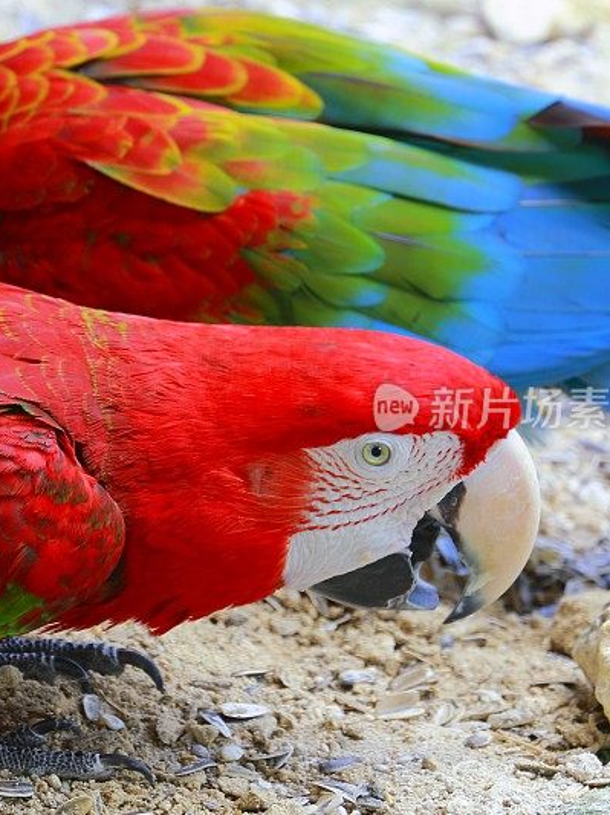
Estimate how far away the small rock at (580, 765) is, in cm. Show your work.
Opposite edges: (561, 767), (603, 767)
True span ≈ 7.8 cm
Span in the image = 603 - 561 = 42 px
Focal length ≈ 1490 px
Depth = focal length · true span / span in the image = 1490 · 7.8 / 42 = 276.7 cm
